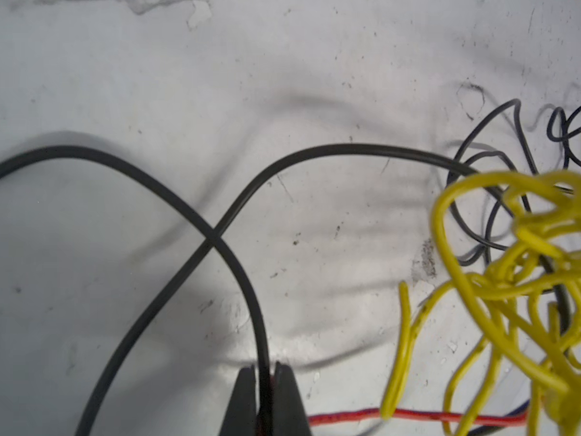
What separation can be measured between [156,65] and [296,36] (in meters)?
0.054

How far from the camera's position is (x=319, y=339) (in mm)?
131

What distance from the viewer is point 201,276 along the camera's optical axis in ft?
0.342

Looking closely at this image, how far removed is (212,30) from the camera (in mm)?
103

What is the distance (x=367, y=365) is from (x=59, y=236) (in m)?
0.126

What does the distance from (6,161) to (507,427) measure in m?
0.272

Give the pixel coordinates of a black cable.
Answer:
[63, 150]

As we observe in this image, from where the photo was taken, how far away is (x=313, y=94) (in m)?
0.125

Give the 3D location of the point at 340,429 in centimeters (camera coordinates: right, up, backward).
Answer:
(2.0, -8.1, -13.9)

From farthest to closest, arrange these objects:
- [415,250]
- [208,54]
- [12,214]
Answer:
1. [415,250]
2. [208,54]
3. [12,214]

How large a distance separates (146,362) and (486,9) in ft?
0.754

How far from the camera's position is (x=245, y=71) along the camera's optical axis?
0.109 meters

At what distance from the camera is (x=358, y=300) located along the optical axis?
142mm

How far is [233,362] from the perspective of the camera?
0.367ft

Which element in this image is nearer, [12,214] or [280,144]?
[12,214]

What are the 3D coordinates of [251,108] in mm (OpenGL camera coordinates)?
(-14, 36, -111)

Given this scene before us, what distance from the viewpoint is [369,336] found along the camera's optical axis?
0.477 ft

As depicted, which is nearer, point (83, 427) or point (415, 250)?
point (83, 427)
